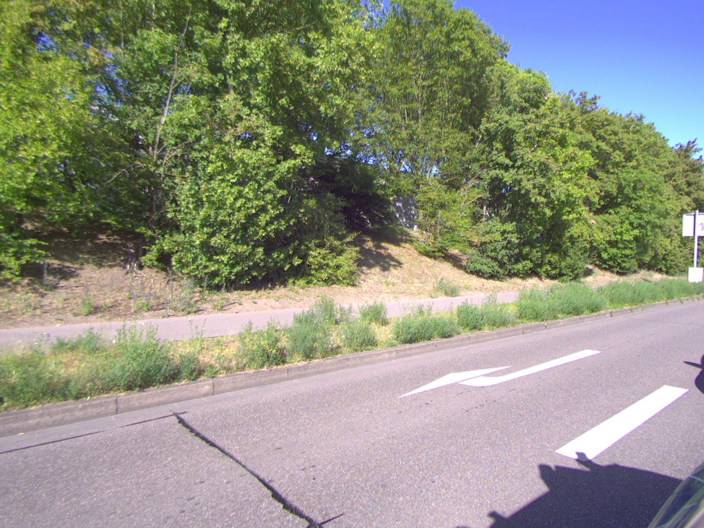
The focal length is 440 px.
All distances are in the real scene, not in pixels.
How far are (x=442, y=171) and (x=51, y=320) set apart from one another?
62.6ft

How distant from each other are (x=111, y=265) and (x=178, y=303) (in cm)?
239

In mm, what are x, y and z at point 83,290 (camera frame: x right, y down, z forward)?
(-5471, 518, 8909)

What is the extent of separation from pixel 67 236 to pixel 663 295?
19.8 metres

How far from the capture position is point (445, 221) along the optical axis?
852 inches

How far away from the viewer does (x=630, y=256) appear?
27808mm

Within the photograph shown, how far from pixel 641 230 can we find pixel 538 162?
14787 millimetres

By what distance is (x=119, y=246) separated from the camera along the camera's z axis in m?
11.0

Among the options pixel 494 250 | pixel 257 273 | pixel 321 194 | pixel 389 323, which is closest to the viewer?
pixel 389 323

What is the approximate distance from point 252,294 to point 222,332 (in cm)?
338

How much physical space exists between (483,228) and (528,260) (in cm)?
312

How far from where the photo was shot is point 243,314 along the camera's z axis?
9.25 metres

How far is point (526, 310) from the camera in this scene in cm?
1016

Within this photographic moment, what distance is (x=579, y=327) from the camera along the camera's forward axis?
1033 centimetres

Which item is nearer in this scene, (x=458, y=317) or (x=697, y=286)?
(x=458, y=317)

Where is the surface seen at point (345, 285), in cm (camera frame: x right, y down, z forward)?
(-19, 62, 1316)

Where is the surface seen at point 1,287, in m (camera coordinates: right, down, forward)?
(-6.65, 0.43, 8.28)

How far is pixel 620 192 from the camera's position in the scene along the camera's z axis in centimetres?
2733

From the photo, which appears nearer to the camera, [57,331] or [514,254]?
[57,331]

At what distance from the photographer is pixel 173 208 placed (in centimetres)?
1049

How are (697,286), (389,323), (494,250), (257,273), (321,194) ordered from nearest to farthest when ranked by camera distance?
(389,323), (257,273), (321,194), (494,250), (697,286)

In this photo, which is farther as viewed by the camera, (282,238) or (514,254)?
(514,254)

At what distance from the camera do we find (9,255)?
926cm
